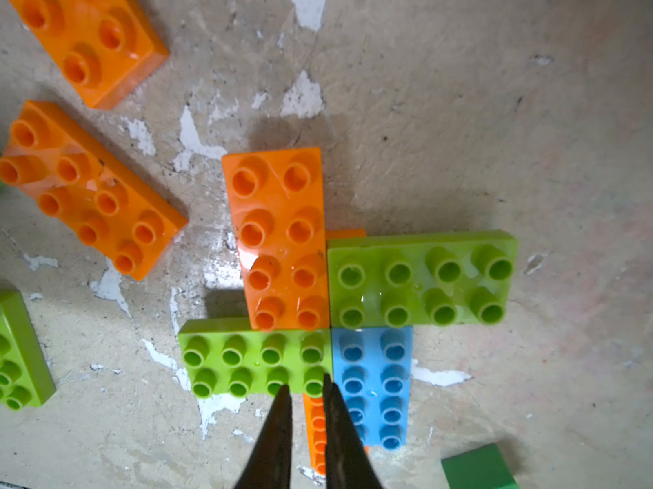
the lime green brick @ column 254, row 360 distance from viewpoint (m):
0.11
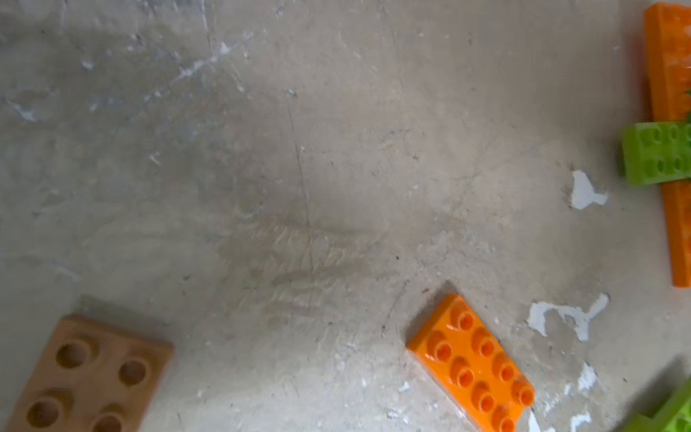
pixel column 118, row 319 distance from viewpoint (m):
0.13
